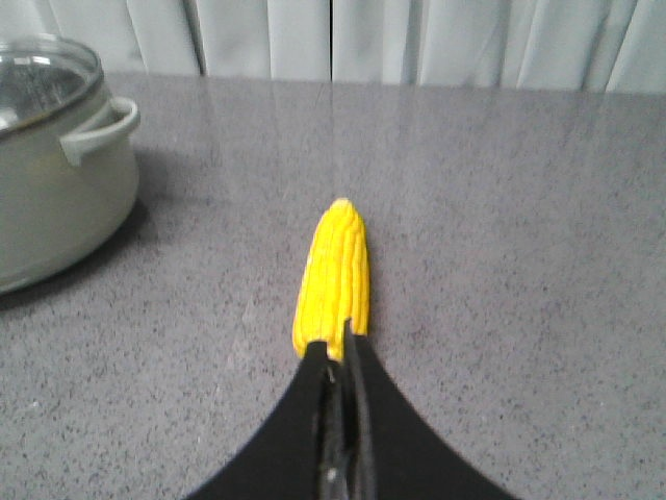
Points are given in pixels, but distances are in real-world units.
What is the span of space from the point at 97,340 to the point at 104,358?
0.066 ft

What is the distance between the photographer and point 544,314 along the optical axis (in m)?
0.399

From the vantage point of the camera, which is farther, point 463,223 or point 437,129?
point 437,129

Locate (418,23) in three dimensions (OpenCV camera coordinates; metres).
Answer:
(0.122, -0.294, 0.708)

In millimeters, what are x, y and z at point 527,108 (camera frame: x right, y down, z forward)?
(261, -170, 681)

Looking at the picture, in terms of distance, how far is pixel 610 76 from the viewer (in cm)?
71.8

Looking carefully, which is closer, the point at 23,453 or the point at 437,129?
the point at 23,453

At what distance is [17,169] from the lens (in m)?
0.354

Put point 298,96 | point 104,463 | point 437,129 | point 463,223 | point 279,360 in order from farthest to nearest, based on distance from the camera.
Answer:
1. point 298,96
2. point 437,129
3. point 463,223
4. point 279,360
5. point 104,463

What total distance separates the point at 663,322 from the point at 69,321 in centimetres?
45.3

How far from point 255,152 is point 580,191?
1.163ft

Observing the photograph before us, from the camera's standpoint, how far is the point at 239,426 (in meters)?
0.327

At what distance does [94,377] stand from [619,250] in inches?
17.27

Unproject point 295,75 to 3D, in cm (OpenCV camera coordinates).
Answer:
(-5.2, -24.2, 76.7)

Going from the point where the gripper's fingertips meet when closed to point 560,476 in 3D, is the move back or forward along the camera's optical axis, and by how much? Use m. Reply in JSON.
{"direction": "forward", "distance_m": 0.184}

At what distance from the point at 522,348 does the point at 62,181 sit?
1.177 feet

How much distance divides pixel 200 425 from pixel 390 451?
287mm

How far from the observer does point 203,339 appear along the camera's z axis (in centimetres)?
38.3

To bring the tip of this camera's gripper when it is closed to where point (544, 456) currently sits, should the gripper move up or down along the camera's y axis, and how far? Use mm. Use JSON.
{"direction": "down", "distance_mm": 99}

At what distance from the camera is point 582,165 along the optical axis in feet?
1.867

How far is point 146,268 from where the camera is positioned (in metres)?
0.443

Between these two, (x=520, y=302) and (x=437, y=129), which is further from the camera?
(x=437, y=129)

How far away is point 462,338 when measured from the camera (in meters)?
0.381

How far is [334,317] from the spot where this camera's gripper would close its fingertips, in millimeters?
223

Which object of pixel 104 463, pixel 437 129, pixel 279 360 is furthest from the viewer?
pixel 437 129

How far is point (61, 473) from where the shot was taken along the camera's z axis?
0.304 m

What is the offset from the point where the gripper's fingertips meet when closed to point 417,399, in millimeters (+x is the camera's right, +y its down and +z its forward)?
(55, 75, 224)
